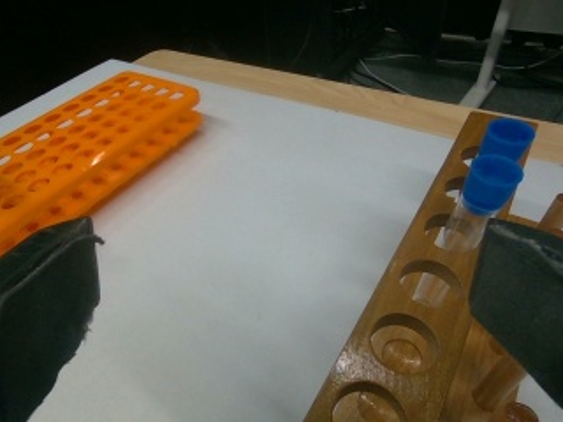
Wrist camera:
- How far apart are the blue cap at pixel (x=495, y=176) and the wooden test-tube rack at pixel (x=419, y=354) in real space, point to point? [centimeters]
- 10.9 centimeters
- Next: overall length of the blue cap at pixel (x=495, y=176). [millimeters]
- 22 millimeters
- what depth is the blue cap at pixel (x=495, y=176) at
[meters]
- 0.134 meters
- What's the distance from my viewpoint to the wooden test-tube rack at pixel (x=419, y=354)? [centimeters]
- 19.9 centimeters
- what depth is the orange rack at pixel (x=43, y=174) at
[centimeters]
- 31.1 centimeters
